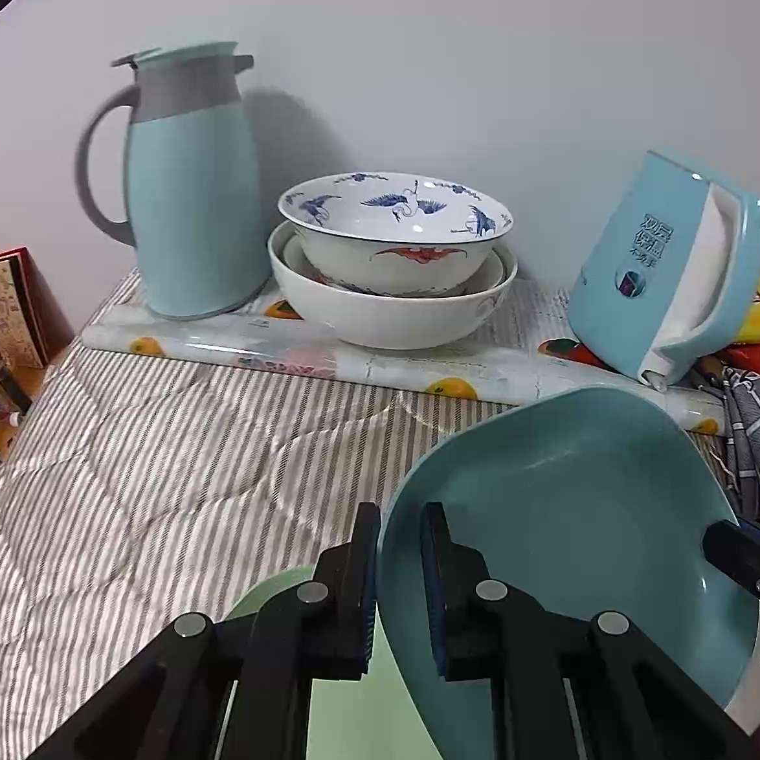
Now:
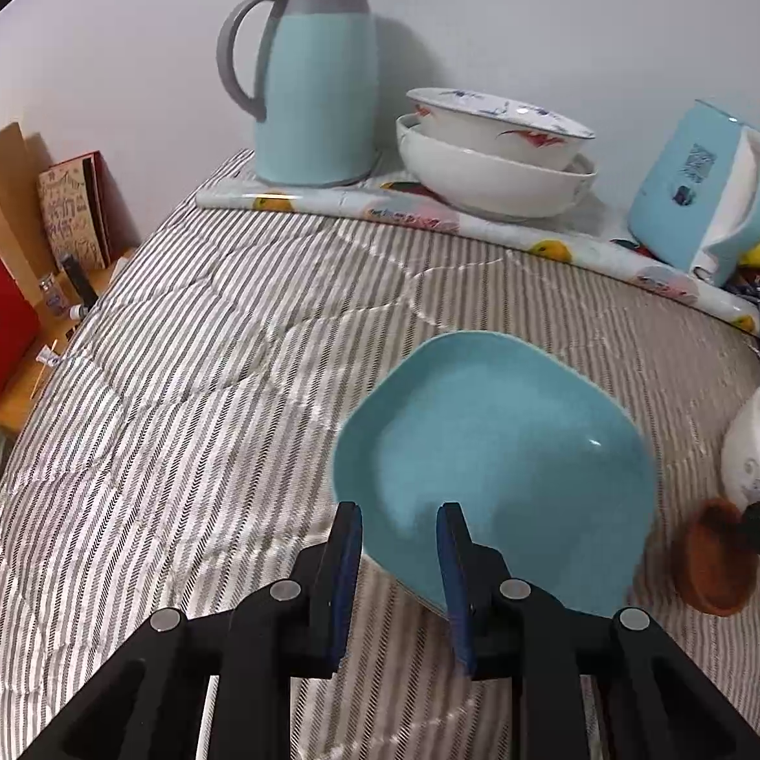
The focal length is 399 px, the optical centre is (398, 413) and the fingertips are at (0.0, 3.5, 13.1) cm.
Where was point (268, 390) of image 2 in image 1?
[133, 595]
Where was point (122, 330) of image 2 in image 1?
[20, 504]
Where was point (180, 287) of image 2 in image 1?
[64, 457]
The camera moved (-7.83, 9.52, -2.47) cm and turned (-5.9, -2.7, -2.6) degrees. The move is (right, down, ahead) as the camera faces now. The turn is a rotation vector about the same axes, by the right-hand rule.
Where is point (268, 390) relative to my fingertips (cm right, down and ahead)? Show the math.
Match in image 1: (133, 595)
Lens distortion: too large to triangulate
Estimated depth ≈ 22.2 cm
Right of the camera ≈ -7.5 cm
Down from the camera ≈ -1.4 cm
From the fingertips = (right, down, depth) − fingertips = (-7.5, -1.4, 22.2) − (0.0, 3.5, 13.1) = (-7.5, -4.9, 9.1) cm
Between the fingers? no
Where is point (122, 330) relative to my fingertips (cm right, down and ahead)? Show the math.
Match in image 1: (20, 504)
Lens distortion: too large to triangulate
Estimated depth ≈ 23.6 cm
Right of the camera ≈ -20.2 cm
Down from the camera ≈ -6.1 cm
From the fingertips = (right, down, depth) − fingertips = (-20.2, -6.1, 23.6) − (0.0, 3.5, 13.1) = (-20.2, -9.6, 10.5) cm
Between the fingers? no
